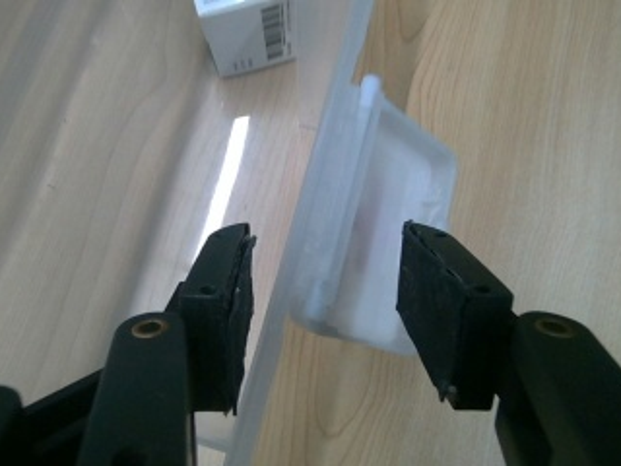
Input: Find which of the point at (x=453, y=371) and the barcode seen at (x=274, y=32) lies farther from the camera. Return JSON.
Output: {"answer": "barcode seen at (x=274, y=32)"}
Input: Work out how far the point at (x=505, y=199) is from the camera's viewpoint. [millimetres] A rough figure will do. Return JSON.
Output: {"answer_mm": 206}
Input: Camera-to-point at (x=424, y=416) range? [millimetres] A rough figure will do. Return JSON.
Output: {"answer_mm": 185}
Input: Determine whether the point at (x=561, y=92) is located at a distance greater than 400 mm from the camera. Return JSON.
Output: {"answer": false}
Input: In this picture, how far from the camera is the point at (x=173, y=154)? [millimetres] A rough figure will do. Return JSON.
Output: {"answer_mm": 206}
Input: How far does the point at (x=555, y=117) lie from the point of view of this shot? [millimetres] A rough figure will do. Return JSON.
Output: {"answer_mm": 215}
